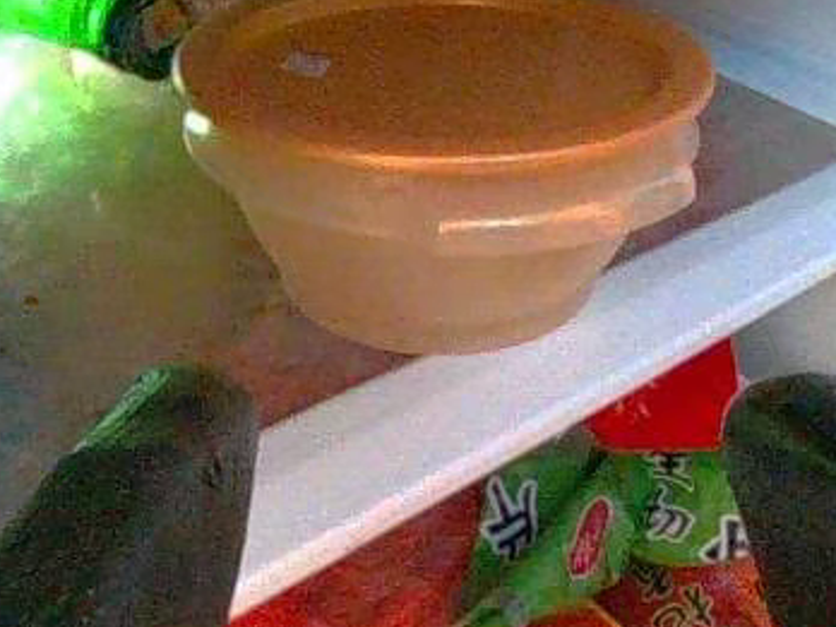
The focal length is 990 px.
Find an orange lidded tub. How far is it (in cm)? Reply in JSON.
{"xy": [448, 140], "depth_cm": 20.7}
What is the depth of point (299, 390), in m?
0.24
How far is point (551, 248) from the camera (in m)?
0.21
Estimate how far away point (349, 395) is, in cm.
23.5
